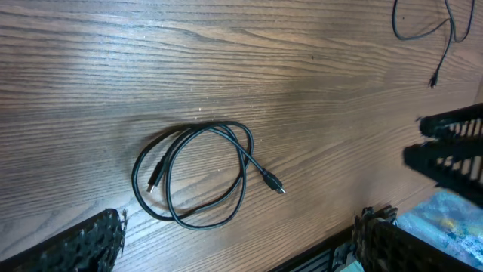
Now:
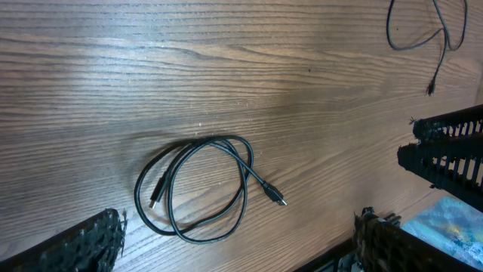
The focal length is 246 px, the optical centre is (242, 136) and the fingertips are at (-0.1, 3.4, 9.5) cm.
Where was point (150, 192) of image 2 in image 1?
[148, 176]
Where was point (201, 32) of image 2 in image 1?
[203, 13]
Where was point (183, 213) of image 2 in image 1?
[181, 199]
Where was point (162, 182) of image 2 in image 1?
[160, 167]
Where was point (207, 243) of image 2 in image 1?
[205, 229]
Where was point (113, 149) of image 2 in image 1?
[110, 132]
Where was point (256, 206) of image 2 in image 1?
[254, 194]
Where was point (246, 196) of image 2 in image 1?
[245, 183]
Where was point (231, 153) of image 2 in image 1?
[231, 140]
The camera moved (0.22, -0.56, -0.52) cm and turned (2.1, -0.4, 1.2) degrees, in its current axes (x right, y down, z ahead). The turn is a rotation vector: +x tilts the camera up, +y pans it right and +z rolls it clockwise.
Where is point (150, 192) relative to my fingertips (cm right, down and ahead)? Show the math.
Match in image 1: (148, 176)
Lens distortion: small
With the camera's turn undone = (148, 176) rotated by (-2.1, 0.4, -1.2) degrees = (150, 187)
Disparity in y = 187 - 192 = -5 px, too small to triangulate
Estimated depth ≈ 25.9 cm
Right of the camera = (x - centre x) · depth / focal length = (150 - 242) · 25.9 / 246 = -9.7 cm
Down from the camera = (y - centre y) · depth / focal length = (192 - 136) · 25.9 / 246 = 5.9 cm
From the fingertips = (right, down, depth) - fingertips = (-9.7, 5.9, 25.9) - (-0.1, 3.4, 9.5) = (-9.6, 2.5, 16.4) cm
Is that point where the fingertips would close? no
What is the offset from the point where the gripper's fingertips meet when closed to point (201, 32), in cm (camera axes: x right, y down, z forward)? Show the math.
Match in image 1: (203, 13)
Lens distortion: small
With the camera's turn undone = (203, 13) rotated by (-2.1, 0.4, -1.2) degrees = (203, 25)
Disparity in y = 25 - 32 = -7 px, too small to triangulate
Estimated depth ≈ 24.9 cm
Right of the camera = (x - centre x) · depth / focal length = (201 - 242) · 24.9 / 246 = -4.1 cm
Down from the camera = (y - centre y) · depth / focal length = (32 - 136) · 24.9 / 246 = -10.5 cm
From the fingertips = (right, down, depth) - fingertips = (-4.1, -10.5, 24.9) - (-0.1, 3.4, 9.5) = (-4.0, -13.9, 15.4) cm
Is that point where the fingertips would close? no
